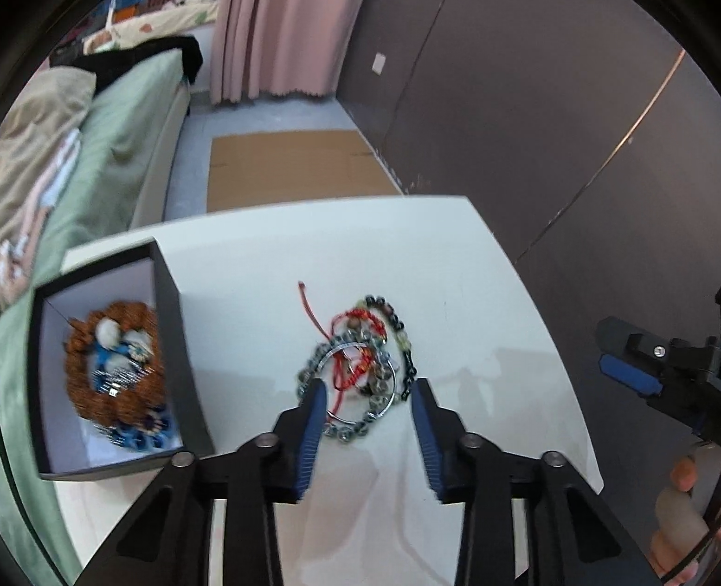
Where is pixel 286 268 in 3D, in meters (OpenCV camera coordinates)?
(-0.055, -0.019, 0.209)

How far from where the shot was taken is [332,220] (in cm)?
24.5

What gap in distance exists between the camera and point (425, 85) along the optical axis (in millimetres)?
762

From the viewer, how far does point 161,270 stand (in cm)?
13.1

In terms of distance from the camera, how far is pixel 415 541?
12.7cm

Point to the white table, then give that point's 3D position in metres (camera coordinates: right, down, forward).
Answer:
[411,250], at (0.045, -0.038, 0.248)

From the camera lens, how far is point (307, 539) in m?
0.116

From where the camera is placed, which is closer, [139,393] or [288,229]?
[139,393]

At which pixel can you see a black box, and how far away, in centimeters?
[179, 352], 13.4 centimeters

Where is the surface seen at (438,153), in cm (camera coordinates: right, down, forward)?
(24.1, -44.0, 80.0)

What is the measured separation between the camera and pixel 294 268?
211 millimetres

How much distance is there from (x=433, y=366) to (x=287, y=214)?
0.564 feet

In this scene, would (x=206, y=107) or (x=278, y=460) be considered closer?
(x=278, y=460)

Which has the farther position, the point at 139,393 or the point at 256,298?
the point at 256,298

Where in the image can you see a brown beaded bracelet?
(86,375)

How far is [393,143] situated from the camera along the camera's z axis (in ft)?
3.308

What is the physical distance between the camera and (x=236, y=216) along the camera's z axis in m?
0.224

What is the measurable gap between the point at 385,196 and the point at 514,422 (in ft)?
3.038

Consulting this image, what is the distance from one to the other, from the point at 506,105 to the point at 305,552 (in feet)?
2.756

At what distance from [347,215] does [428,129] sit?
769 millimetres
